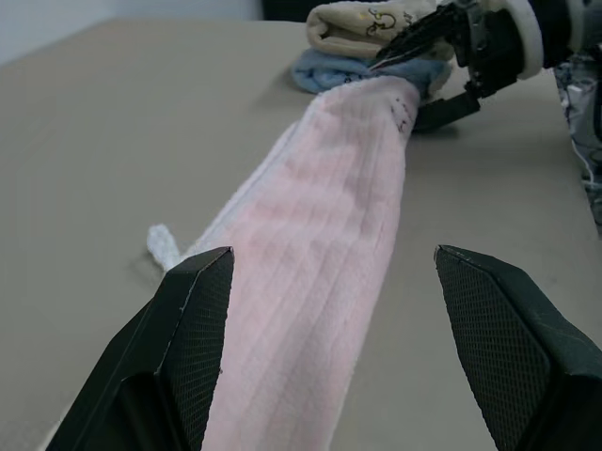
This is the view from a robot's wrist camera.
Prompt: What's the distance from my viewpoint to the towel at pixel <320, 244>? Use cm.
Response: 22.2

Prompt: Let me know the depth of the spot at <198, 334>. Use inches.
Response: 2.9

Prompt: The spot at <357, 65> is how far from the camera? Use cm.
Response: 38.9

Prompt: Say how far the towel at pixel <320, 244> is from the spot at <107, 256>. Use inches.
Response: 5.7

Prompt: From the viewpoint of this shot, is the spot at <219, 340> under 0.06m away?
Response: No.

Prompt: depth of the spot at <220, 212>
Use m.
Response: 0.263

